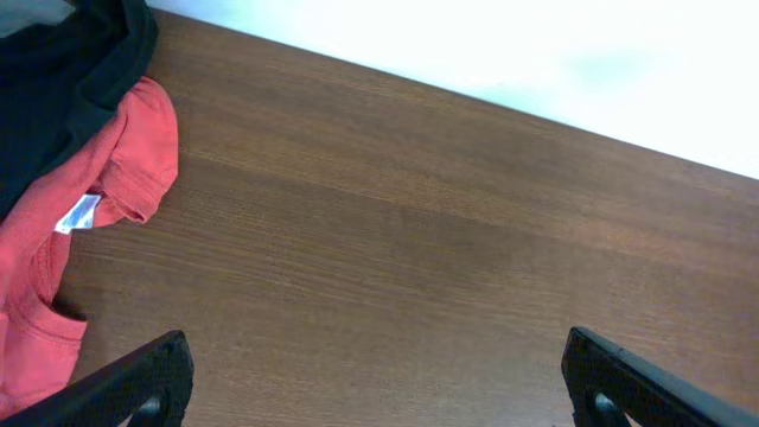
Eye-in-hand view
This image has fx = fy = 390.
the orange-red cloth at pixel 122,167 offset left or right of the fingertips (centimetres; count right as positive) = -21.0
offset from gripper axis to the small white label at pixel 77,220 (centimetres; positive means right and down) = [-25.1, 7.1]
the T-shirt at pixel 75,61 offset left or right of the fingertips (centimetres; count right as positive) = -25.1
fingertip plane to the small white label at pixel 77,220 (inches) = 8.2
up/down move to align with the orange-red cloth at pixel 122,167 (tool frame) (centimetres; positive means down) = 3.1
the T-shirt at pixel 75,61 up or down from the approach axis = up
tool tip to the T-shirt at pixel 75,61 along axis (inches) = 10.4
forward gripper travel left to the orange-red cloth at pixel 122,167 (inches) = 8.9
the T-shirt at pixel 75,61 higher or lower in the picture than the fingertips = higher
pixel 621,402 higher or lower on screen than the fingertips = lower
